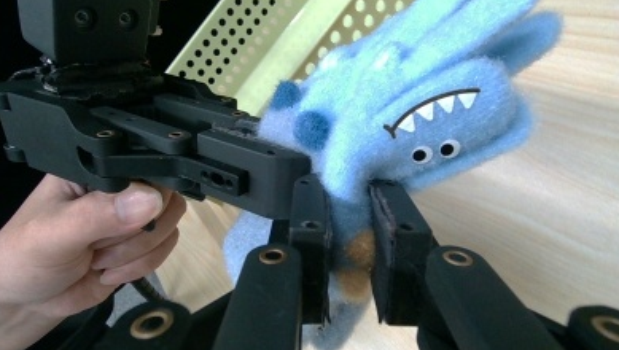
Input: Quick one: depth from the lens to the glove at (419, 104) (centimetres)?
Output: around 8.3 cm
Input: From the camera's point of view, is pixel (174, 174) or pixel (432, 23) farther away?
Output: pixel (174, 174)
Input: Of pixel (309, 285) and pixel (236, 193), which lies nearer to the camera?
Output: pixel (309, 285)
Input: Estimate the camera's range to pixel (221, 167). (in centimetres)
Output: around 11.5 cm
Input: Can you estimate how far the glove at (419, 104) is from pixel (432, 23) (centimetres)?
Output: around 2.6 cm
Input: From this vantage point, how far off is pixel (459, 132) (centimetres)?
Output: around 8.2 cm
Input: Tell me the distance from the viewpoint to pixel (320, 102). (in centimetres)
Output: around 10.0 cm
